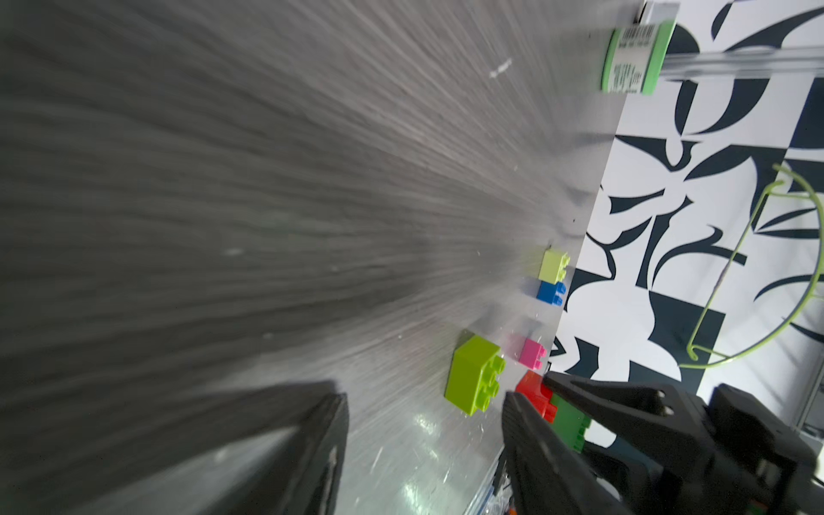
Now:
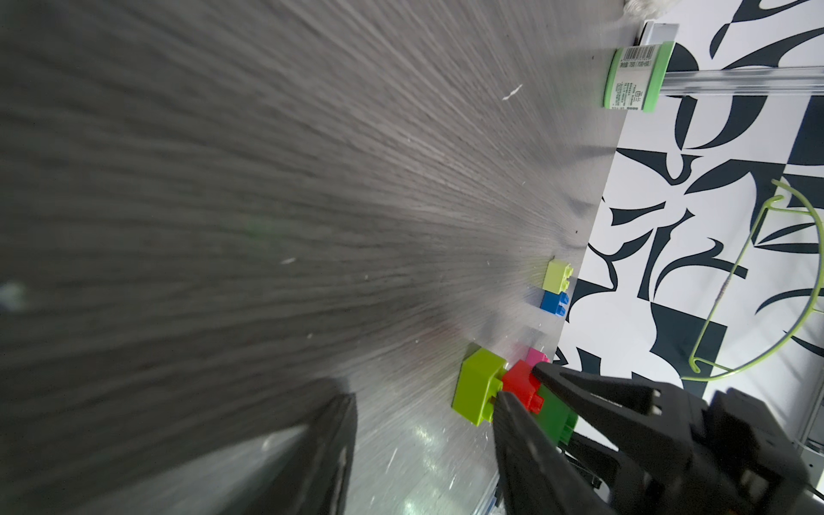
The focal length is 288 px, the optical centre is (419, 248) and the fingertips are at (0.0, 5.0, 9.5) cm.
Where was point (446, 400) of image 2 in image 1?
[436, 395]
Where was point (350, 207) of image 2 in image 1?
[311, 192]
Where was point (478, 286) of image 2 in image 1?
[468, 277]
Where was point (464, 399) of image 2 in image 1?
[457, 391]
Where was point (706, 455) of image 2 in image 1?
[721, 449]
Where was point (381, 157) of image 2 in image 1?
[346, 134]
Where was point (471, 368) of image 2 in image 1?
[463, 358]
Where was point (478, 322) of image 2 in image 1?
[469, 314]
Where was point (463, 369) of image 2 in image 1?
[455, 359]
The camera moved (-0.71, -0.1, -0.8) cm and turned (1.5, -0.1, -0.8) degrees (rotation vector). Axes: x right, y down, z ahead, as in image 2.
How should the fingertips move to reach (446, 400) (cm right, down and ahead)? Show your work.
In image 1: (436, 395)
Lens distortion: small
Corrected for the turn = (436, 395) rotated by (-1.5, 0.1, 0.8) degrees = (435, 405)
Shift in x = 435 − 446 = -11 px
Pixels from centre = 435 − 419 = 16 px
Depth = (focal length × move right − pixels from centre × move ahead) / shift = (288 × (-0.71) − 16 × (-0.8)) / (-11) = (-204.48 − (-12.8)) / (-11) = -191.68 / (-11) = 17.4 cm
Right of the camera ≈ 1.6 cm
Down from the camera ≈ 8.6 cm
Offset = (right, down, depth) − fingertips = (1.6, 8.6, 17.4) − (0.0, 5.0, 9.5) = (1.6, 3.6, 7.9) cm
Between the fingers? no
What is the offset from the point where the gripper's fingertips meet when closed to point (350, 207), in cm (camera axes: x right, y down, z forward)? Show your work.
In image 1: (311, 192)
Lens distortion: small
Corrected for the turn = (311, 192) rotated by (-1.5, 0.1, 0.8) degrees = (313, 198)
Shift in x = 313 − 350 = -37 px
Pixels from centre = 313 − 419 = -106 px
Depth = (focal length × move right − pixels from centre × move ahead) / shift = (288 × (-0.71) − (-106) × (-0.8)) / (-37) = (-204.48 − 84.8) / (-37) = -289.28 / (-37) = 7.8 cm
Right of the camera = (x − centre x) × depth / focal length = (350 − 419) × 7.8 / 288 = -1.9 cm
Down from the camera = (y − centre y) × depth / focal length = (207 − 248) × 7.8 / 288 = -1.1 cm
Offset = (right, down, depth) − fingertips = (-1.9, -1.1, 7.8) − (0.0, 5.0, 9.5) = (-1.9, -6.1, -1.7) cm
Between the fingers? no
